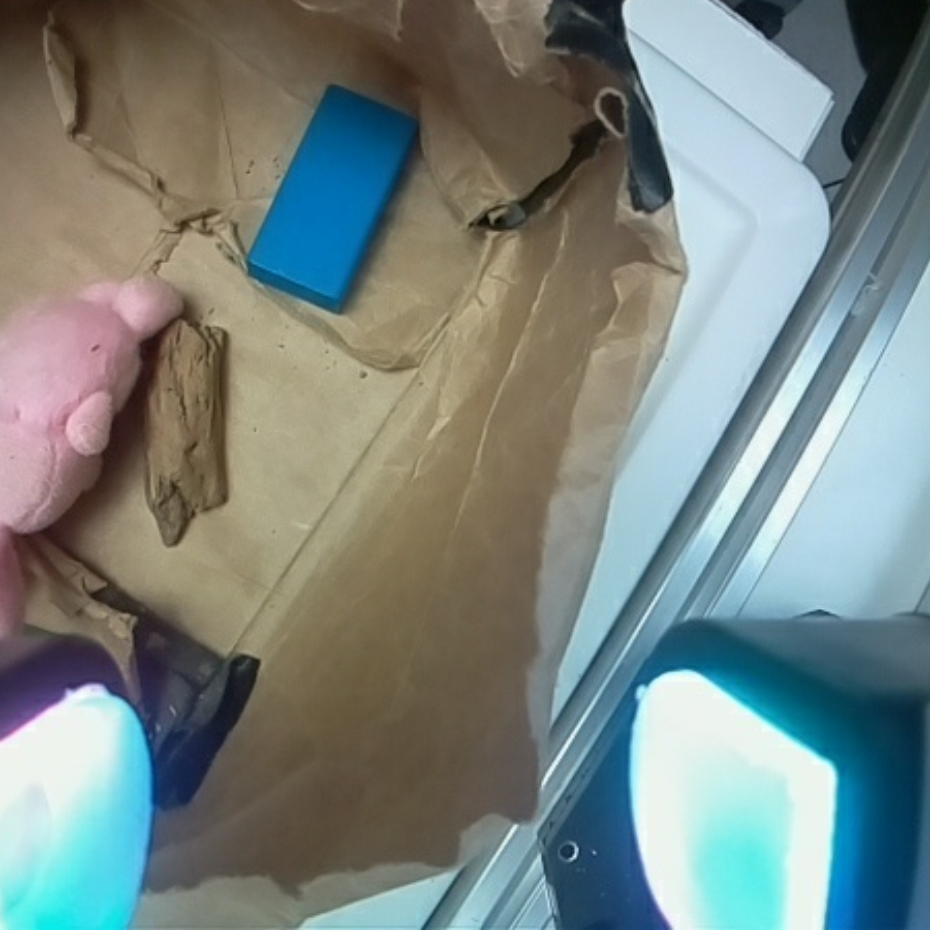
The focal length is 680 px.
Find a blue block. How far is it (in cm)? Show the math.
Position in the image: (333, 195)
Endpoints: (289, 293), (379, 102)
Span in pixels = √((379 − 289)² + (293 − 102)²) = 211 px
Physical span ≈ 6.3 cm
Distance from the camera = focal length × physical span ÷ span in pixels = 680 × 6.3 ÷ 211 = 20.3 cm
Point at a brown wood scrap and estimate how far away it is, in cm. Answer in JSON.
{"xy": [187, 428], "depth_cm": 19.5}
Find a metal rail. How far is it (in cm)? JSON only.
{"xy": [833, 352], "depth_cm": 22.0}
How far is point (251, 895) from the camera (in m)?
0.084
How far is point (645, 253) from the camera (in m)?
0.098
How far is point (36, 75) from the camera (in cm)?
20.1
